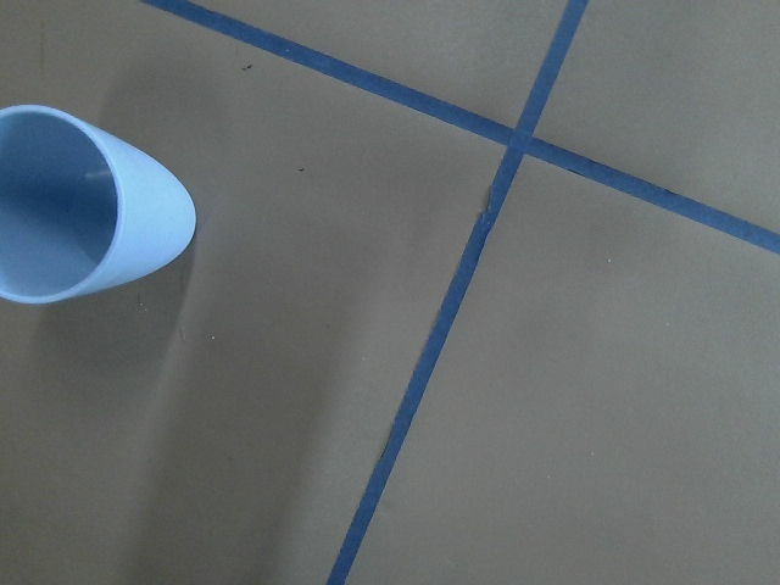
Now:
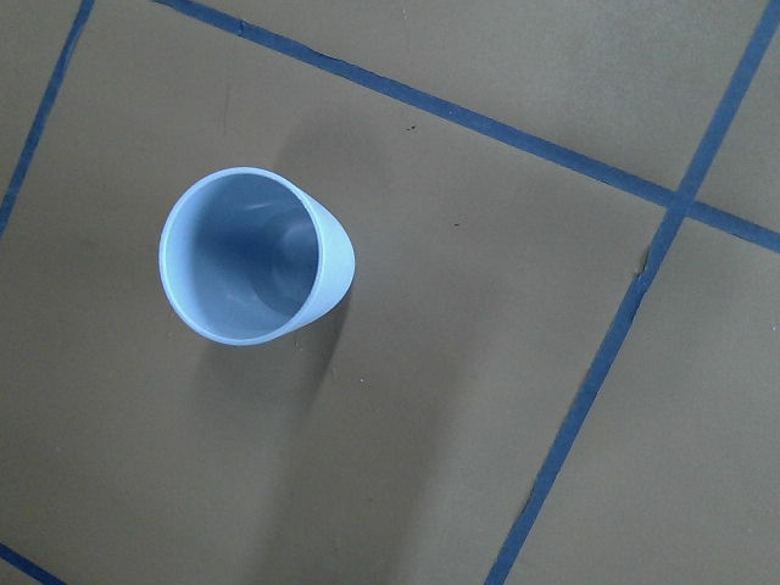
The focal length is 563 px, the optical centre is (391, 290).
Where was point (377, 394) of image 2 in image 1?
[229, 350]
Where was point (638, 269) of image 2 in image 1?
[481, 209]
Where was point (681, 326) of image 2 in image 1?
[524, 262]
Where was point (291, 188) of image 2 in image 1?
[84, 128]
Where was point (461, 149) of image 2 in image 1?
[301, 89]
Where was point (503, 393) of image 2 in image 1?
[358, 340]
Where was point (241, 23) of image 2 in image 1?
out of view
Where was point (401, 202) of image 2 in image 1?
[241, 148]
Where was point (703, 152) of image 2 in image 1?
[539, 89]
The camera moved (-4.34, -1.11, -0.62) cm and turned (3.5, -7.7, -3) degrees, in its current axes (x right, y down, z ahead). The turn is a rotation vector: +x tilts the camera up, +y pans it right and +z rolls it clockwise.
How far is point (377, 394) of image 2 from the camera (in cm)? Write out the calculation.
Match in image 1: (229, 350)
Lens distortion: small
Corrected for the turn = (229, 350) rotated by (-3.5, 7.7, 3) degrees = (304, 376)
Shift in x = 304 − 377 = -73 px
Pixels from centre = 304 − 391 = -87 px
Depth = (focal length × move right − pixels from centre × move ahead) ÷ shift = (563 × (-4.34) − (-87) × (-0.62)) ÷ (-73) = (-2443.42 − 53.94) ÷ (-73) = -2497.36 ÷ (-73) = 34.2 cm
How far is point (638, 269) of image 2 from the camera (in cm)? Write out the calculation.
Match in image 1: (481, 209)
Lens distortion: small
Corrected for the turn = (481, 209) rotated by (-3.5, 7.7, 3) degrees = (563, 249)
Shift in x = 563 − 638 = -75 px
Pixels from centre = 563 − 391 = 172 px
Depth = (focal length × move right − pixels from centre × move ahead) ÷ shift = (563 × (-4.34) − 172 × (-0.62)) ÷ (-75) = (-2443.42 − (-106.64)) ÷ (-75) = -2336.78 ÷ (-75) = 31.2 cm
